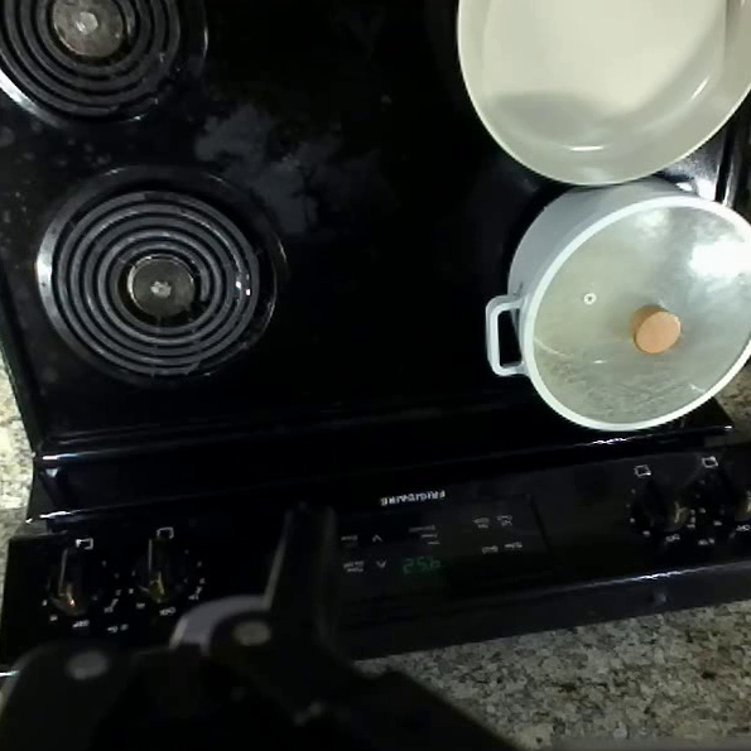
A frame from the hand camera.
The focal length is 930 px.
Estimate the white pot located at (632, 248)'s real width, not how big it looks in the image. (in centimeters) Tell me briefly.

24 cm or so.

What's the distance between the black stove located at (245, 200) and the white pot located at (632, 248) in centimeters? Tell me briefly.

About 35 cm apart.

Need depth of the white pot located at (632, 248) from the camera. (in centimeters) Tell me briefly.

Roughly 84 cm.

